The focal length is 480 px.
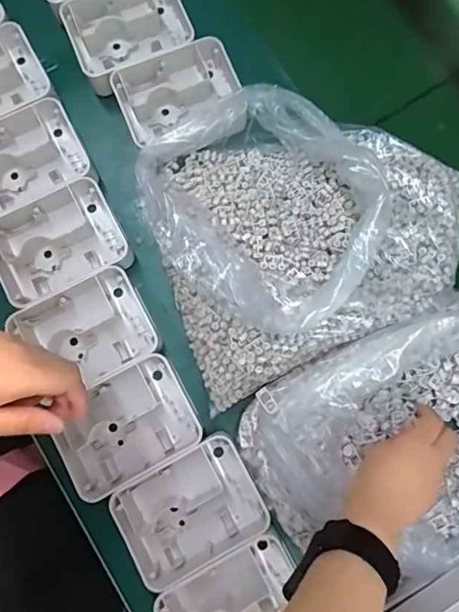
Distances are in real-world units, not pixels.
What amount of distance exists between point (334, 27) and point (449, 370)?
33.21 inches

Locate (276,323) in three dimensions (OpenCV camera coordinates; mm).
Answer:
(40, 15, 406)

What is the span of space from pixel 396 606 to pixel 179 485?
223 mm

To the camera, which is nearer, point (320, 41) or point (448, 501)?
point (448, 501)

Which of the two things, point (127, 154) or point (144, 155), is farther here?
point (127, 154)

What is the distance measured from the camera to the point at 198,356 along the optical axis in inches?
19.19

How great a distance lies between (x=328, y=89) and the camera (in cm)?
109.9

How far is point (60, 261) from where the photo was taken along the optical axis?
1.721ft

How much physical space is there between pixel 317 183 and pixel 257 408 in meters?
0.247

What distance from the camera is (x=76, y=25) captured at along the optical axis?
0.533 metres

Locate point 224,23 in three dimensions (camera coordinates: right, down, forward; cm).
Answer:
(-1.1, -60.4, 102.2)

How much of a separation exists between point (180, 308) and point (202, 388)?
0.277ft

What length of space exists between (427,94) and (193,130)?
0.915ft

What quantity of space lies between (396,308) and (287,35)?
2.747 feet

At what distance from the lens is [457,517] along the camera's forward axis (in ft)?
1.487

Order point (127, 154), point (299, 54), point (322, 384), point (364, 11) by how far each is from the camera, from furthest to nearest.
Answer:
point (299, 54)
point (364, 11)
point (127, 154)
point (322, 384)

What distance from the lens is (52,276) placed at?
0.520 m

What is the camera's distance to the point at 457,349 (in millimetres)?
463

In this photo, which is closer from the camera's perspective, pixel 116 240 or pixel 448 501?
pixel 448 501

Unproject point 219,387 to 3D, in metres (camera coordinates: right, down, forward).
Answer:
(-0.010, 0.081, 0.483)

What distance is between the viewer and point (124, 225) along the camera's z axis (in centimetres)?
53.9

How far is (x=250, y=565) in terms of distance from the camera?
48.3 centimetres

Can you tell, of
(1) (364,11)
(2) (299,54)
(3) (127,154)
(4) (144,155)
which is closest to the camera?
(4) (144,155)
